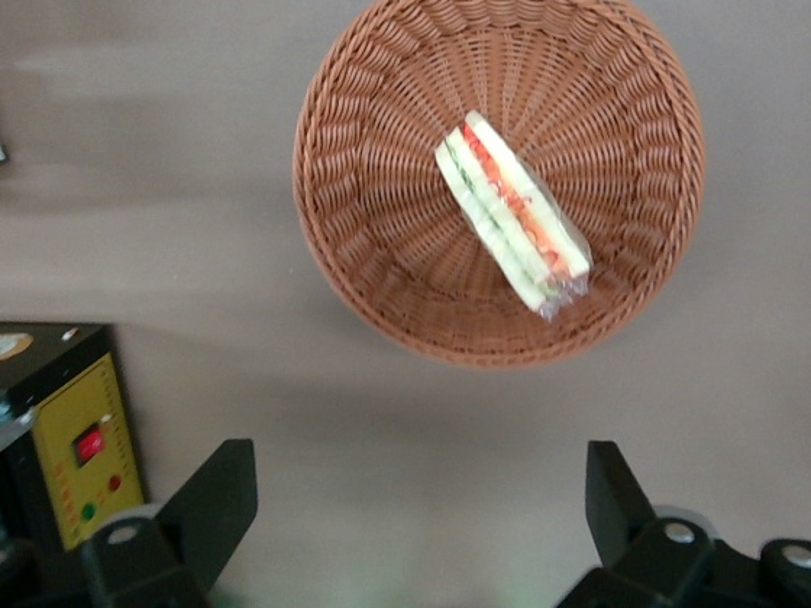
gripper line-up move for the reddish-brown wicker basket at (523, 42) = Right by 5.4 centimetres, up by 17.3 centimetres
